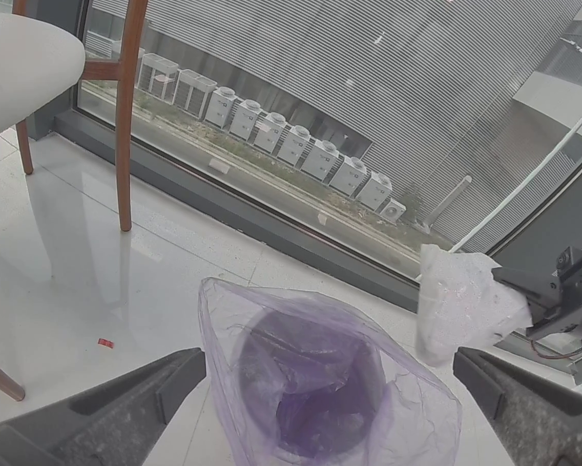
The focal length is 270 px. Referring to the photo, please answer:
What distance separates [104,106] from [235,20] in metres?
0.478

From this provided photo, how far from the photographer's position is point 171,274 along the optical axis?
22.50 inches

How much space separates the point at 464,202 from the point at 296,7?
0.628m

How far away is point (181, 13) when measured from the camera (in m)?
0.486

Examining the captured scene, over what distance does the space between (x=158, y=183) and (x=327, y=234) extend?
0.503 metres

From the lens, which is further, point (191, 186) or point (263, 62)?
point (191, 186)

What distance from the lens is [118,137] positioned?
405 mm

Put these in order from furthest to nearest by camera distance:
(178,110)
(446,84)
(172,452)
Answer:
1. (178,110)
2. (446,84)
3. (172,452)

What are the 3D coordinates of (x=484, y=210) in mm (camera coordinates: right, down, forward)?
(539, -60, 626)

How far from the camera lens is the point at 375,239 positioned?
760 millimetres

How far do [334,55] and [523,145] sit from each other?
0.518 m

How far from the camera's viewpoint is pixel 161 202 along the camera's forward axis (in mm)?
684

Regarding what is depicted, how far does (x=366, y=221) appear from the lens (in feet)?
2.395

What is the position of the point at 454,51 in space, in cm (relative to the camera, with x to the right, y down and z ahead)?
(33.5, -38.4, 42.4)

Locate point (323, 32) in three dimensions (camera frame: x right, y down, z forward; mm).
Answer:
(59, -418, 468)

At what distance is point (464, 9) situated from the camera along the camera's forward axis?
1.188 ft

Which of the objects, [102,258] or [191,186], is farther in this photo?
[191,186]

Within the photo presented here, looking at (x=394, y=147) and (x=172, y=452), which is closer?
(x=172, y=452)

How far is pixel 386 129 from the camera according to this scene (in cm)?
56.3

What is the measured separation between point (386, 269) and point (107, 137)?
36.99 inches

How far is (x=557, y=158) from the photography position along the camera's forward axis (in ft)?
1.580

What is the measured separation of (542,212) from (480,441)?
2.342 feet

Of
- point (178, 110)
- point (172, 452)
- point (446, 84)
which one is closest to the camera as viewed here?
point (172, 452)
